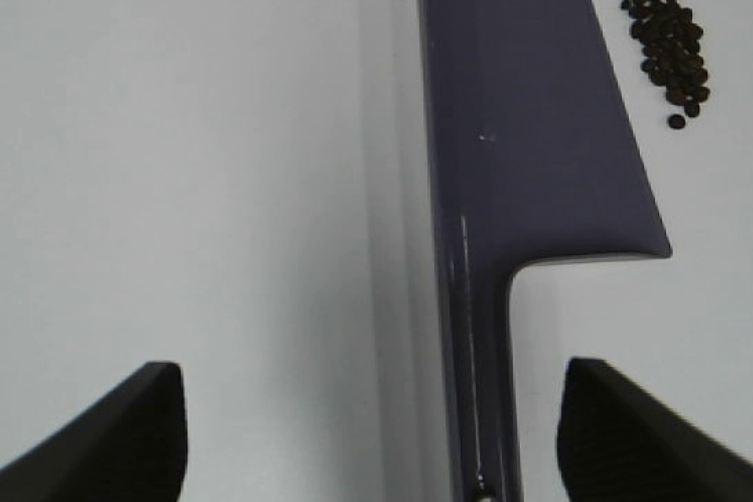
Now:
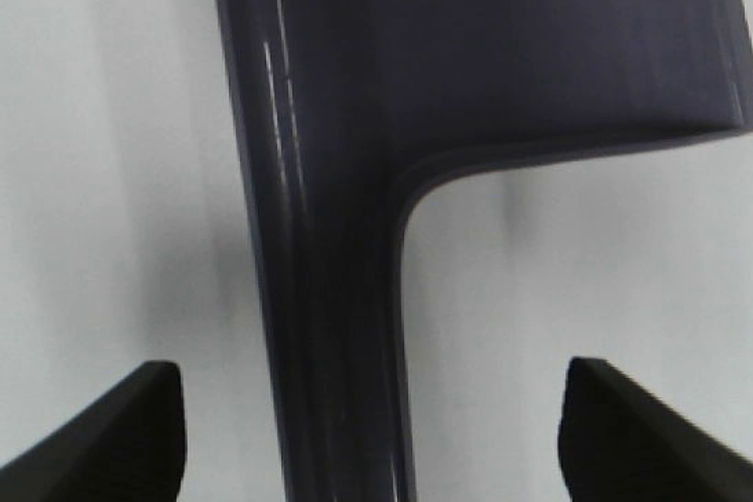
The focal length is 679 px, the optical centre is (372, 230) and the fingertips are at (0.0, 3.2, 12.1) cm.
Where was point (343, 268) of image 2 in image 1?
[479, 310]
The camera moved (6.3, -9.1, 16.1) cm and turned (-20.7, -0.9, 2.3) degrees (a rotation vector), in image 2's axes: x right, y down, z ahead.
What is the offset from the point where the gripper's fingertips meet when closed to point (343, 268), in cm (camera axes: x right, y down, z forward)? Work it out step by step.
Same point in image 1: (479, 310)
Lens distortion: small
Without the rotation = (479, 310) rotated by (20.7, 0.9, -2.3) degrees = (491, 56)
Parallax in y = 56 − 268 = -212 px
Pixels from centre = 56 − 230 = -174 px
Depth = (focal length × move down − pixels from centre × move ahead) ÷ parallax = (679 × (-9.1) − (-174) × 16.1) ÷ (-212) = (-6178.9 − (-2801.4)) ÷ (-212) = -3377.5 ÷ (-212) = 15.9 cm
Right of the camera = (x − centre x) × depth ÷ focal length = (343 − 372) × 15.9 ÷ 679 = -0.7 cm
Down from the camera = (y − centre y) × depth ÷ focal length = (268 − 230) × 15.9 ÷ 679 = 0.9 cm
From the fingertips = (right, down, depth) − fingertips = (-0.7, 0.9, 15.9) − (0.0, 3.2, 12.1) = (-0.7, -2.3, 3.8) cm
Between the fingers? no
